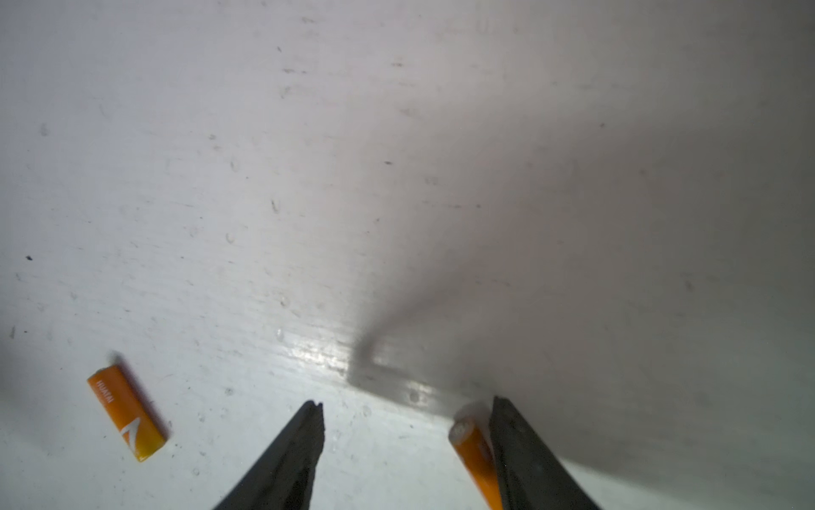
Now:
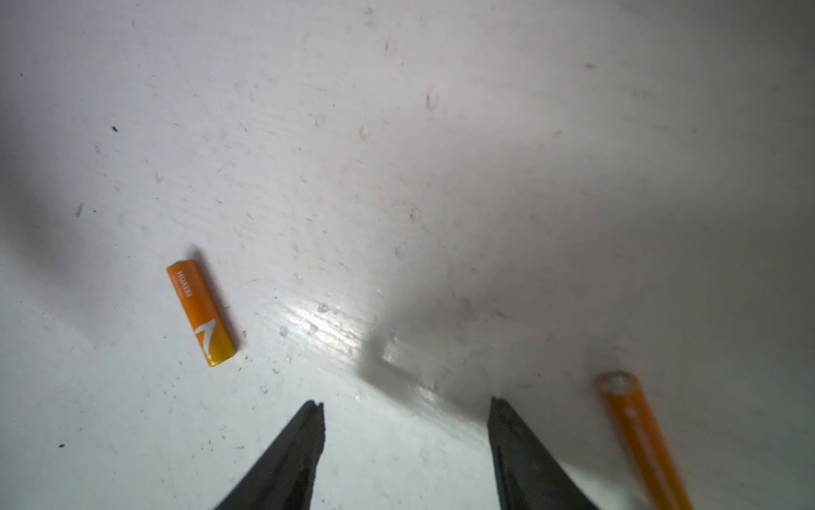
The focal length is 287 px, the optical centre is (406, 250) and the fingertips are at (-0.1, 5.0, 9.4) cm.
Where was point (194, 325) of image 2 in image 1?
[119, 427]
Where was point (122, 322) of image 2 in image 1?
[66, 428]
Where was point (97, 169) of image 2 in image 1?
[21, 294]
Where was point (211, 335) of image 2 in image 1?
[136, 433]
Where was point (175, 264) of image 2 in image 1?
[95, 374]
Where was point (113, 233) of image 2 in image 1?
[45, 349]
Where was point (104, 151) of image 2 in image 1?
[24, 278]
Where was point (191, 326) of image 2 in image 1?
[117, 428]
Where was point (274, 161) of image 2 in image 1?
[164, 270]
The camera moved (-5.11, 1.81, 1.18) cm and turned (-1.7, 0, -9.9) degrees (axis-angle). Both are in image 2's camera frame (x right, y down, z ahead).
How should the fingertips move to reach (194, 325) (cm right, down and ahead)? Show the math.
Match in image 1: (119, 427)
Lens distortion: small
Without the rotation = (119, 427) rotated by (1.7, 0, 9.9) degrees = (98, 365)
Shift in x = 98 − 194 = -96 px
Pixels from centre = 98 − 406 = -308 px
Depth = (focal length × move right − pixels from centre × move ahead) / shift = (287 × (-5.11) − (-308) × 1.18) / (-96) = (-1466.57 − (-363.44)) / (-96) = -1103.13 / (-96) = 11.5 cm
Right of the camera ≈ -8.5 cm
Down from the camera ≈ 2.8 cm
From the fingertips = (right, down, depth) − fingertips = (-8.5, 2.8, 11.5) − (-0.1, 5.0, 9.4) = (-8.4, -2.2, 2.1) cm
Would closing now pinch that exact spot? no
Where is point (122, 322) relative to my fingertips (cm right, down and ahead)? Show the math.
Match in image 1: (66, 428)
Lens distortion: small
Without the rotation = (66, 428) rotated by (1.7, 0, 9.9) degrees = (47, 357)
Shift in x = 47 − 122 = -75 px
Pixels from centre = 47 − 406 = -359 px
Depth = (focal length × move right − pixels from centre × move ahead) / shift = (287 × (-5.11) − (-359) × 1.18) / (-75) = (-1466.57 − (-423.62)) / (-75) = -1042.95 / (-75) = 13.9 cm
Right of the camera ≈ -13.8 cm
Down from the camera ≈ 3.3 cm
From the fingertips = (right, down, depth) − fingertips = (-13.8, 3.3, 13.9) − (-0.1, 5.0, 9.4) = (-13.7, -1.7, 4.5) cm
Would closing now pinch that exact spot? no
